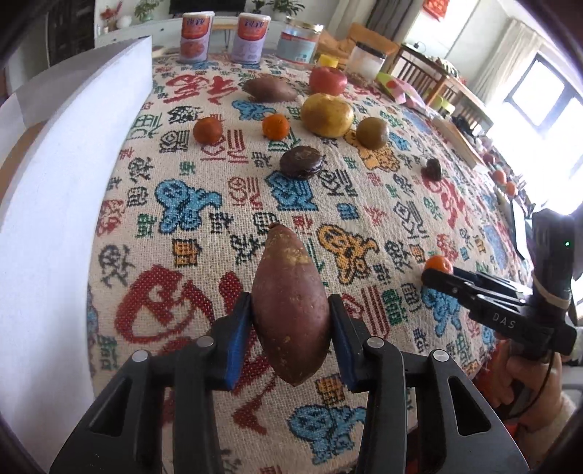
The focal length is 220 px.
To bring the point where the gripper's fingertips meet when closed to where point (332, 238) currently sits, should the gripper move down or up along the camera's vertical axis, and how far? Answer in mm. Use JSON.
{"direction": "up", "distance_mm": 37}

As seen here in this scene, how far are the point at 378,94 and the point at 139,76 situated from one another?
0.534 meters

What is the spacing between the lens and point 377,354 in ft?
0.222

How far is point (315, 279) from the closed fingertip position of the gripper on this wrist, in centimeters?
3.2

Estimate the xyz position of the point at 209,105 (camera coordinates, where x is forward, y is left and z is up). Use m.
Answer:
(0.249, 0.106, 0.183)

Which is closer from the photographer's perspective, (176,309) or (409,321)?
(176,309)

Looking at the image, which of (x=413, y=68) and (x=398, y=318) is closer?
(x=398, y=318)

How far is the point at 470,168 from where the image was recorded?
1.421 ft

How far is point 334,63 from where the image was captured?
0.394 meters

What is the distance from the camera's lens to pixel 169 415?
9.6cm

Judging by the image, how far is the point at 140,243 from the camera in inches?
5.74

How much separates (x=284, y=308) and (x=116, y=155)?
0.222 m

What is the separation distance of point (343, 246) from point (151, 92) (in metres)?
0.356

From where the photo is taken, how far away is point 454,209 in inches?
11.47

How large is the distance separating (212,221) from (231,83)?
0.272 m

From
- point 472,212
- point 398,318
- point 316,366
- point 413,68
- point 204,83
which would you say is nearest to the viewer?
point 316,366

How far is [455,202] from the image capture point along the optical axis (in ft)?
0.995

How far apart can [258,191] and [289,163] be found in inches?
1.50

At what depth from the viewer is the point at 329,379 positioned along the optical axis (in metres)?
0.137

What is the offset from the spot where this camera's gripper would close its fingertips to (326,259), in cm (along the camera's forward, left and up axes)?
(5.3, -3.2, 2.0)

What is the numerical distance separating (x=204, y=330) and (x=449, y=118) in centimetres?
116.9

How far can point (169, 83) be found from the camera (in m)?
0.261

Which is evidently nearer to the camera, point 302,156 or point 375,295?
point 375,295

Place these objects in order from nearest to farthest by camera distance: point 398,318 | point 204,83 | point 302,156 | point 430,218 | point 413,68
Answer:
point 398,318
point 302,156
point 430,218
point 204,83
point 413,68

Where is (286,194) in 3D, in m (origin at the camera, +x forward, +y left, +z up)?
(0.204, 0.002, 0.043)

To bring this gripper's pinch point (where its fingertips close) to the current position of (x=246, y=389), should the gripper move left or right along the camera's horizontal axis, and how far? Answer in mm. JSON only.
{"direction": "left", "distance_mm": 27}

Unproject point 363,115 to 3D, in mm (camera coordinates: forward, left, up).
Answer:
(347, -137, 228)
